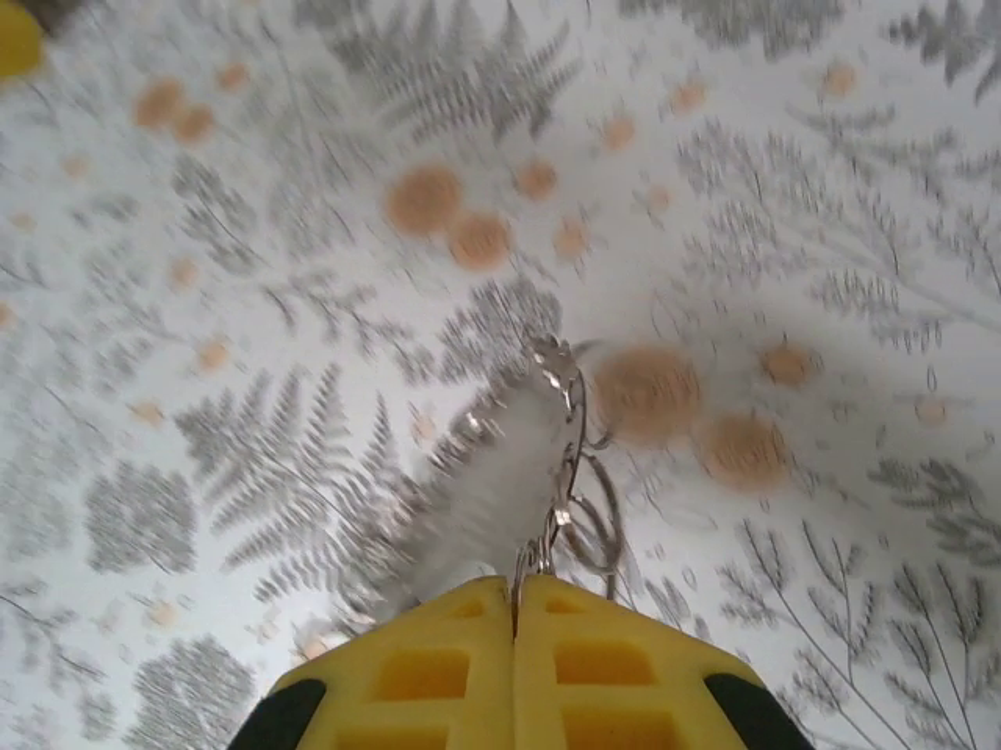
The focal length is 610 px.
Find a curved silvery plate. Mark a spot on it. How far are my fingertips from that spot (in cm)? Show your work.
Where the fingertips would meet: at (512, 607), depth ≈ 9.3 cm
Curved silvery plate: at (502, 460), depth ≈ 24.6 cm
Ahead = object depth - fingertip depth = 24.6 - 9.3 = 15.3 cm
Right of the fingertips ≈ -0.2 cm
Down from the fingertips ≈ -0.1 cm
Total distance = √(ahead² + right² + down²) = √(15.3² + (-0.2)² + (-0.1)²) = 15.3 cm
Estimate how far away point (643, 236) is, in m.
0.262
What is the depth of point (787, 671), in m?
0.197
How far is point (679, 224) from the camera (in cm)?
26.0
